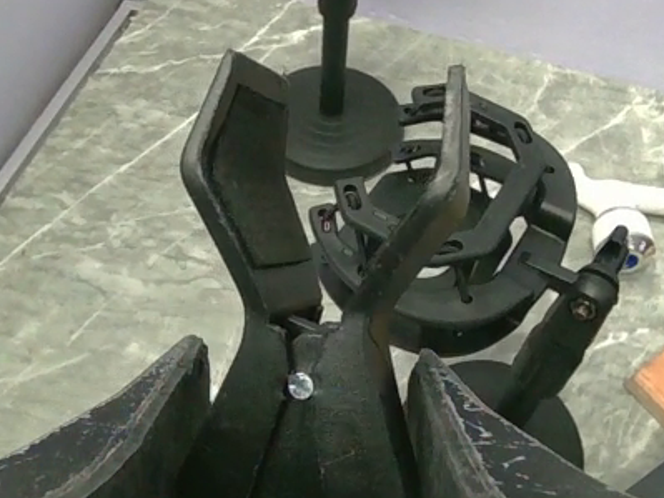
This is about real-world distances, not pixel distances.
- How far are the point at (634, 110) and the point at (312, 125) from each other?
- 262 millimetres
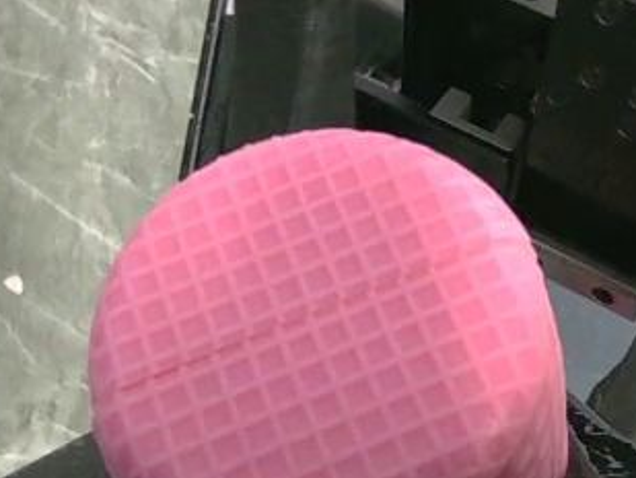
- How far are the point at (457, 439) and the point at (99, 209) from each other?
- 436 millimetres
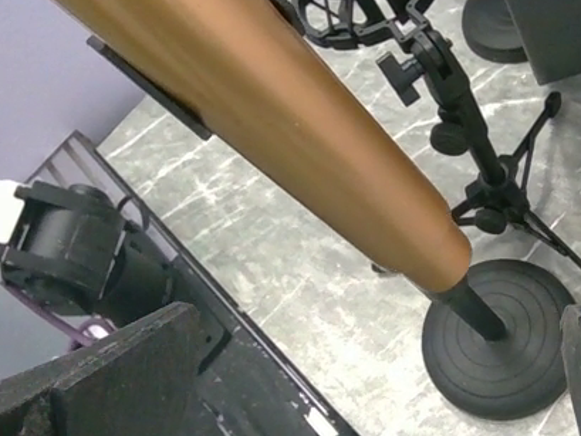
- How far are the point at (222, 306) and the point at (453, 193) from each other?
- 221 millimetres
